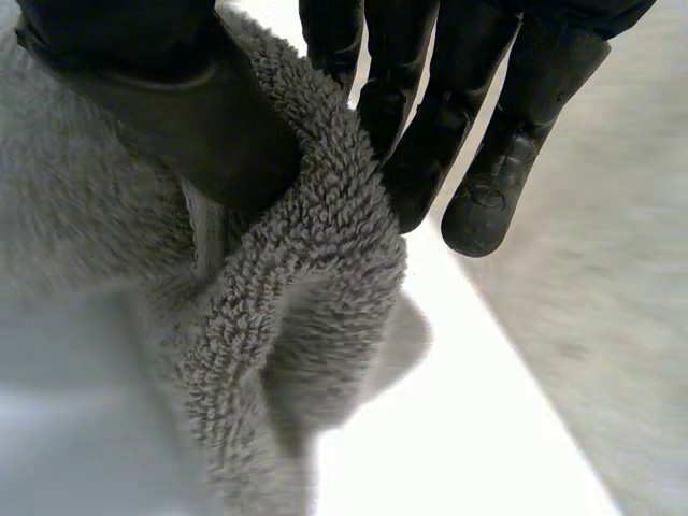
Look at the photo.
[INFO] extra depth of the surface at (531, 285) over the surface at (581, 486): 13.5 cm
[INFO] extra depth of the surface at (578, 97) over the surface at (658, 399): 8.7 cm
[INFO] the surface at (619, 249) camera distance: 58.1 cm
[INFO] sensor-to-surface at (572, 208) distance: 62.1 cm
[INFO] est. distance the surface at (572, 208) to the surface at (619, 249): 8.6 cm
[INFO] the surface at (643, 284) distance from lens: 56.2 cm
